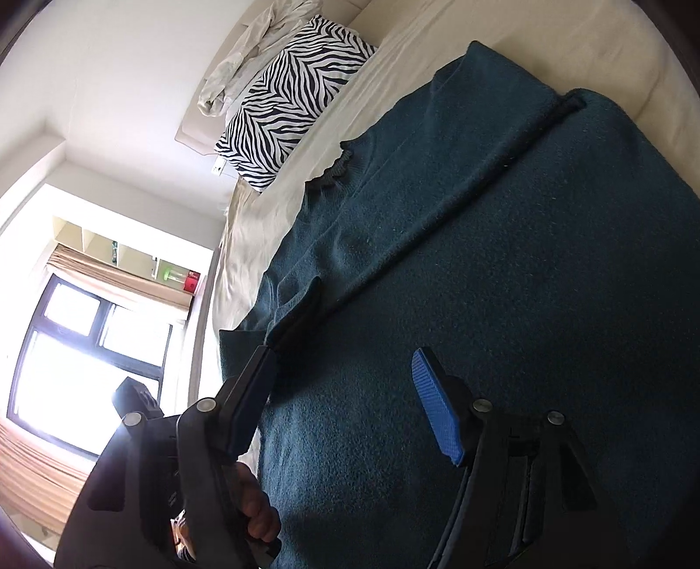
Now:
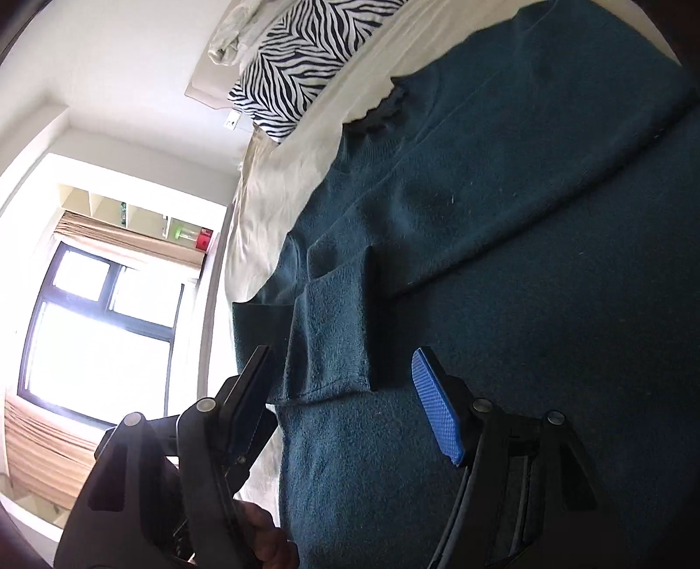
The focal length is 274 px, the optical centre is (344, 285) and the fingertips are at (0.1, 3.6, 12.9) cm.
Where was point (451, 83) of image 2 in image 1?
[382, 145]
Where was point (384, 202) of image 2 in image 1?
[329, 245]
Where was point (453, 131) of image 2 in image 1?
[375, 188]
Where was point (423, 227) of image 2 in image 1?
[348, 261]
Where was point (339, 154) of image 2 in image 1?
[302, 207]
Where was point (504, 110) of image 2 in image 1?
[407, 167]
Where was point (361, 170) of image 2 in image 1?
[317, 221]
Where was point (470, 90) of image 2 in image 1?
[392, 151]
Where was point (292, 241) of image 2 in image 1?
[268, 279]
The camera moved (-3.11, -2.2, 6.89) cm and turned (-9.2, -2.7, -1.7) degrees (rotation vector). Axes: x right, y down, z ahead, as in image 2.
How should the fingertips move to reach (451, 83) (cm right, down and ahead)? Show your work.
Match in image 1: (382, 145)
Lens distortion: too large to triangulate
Estimated depth ≈ 16.0 cm
Right of the camera ≈ 8.5 cm
Down from the camera ≈ -15.9 cm
From the fingertips = (right, down, depth) - fingertips = (8.5, -15.9, 16.0) - (0.1, 3.6, 12.9) = (8.4, -19.5, 3.1) cm
Between the fingers? no
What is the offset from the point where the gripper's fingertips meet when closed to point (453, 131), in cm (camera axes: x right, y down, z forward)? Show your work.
Match in image 1: (375, 188)
Lens distortion: too large to triangulate
Estimated depth ≈ 15.1 cm
Right of the camera ≈ 7.3 cm
Down from the camera ≈ -10.2 cm
From the fingertips = (right, down, depth) - fingertips = (7.3, -10.2, 15.1) - (0.1, 3.6, 12.9) = (7.2, -13.8, 2.2) cm
Between the fingers? no
